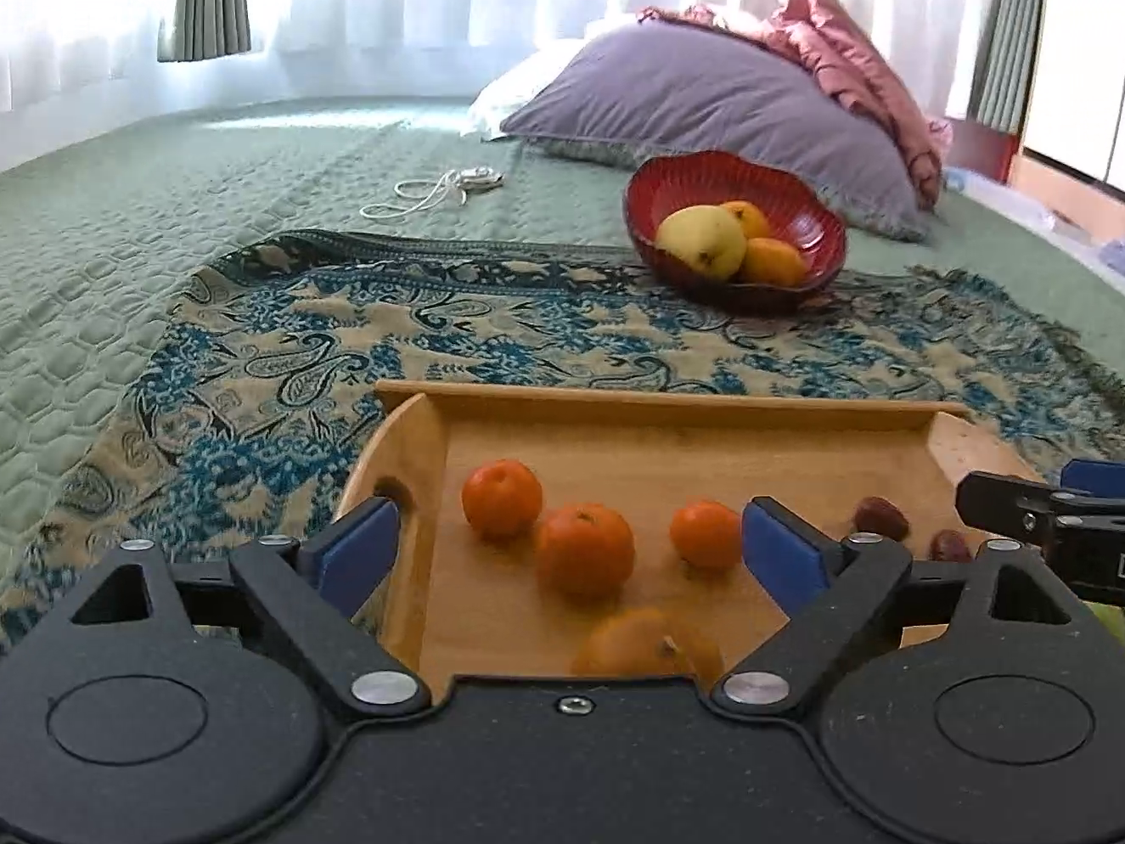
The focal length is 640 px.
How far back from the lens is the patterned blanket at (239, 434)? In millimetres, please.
Approximately 318 mm.
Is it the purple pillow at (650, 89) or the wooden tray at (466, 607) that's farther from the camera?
The purple pillow.
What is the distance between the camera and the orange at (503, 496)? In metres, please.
Approximately 0.266 m.
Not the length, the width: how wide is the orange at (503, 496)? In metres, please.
Approximately 0.036 m.
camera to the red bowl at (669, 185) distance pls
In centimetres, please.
Approximately 61.2 cm.
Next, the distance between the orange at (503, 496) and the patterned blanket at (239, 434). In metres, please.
Approximately 0.167 m.
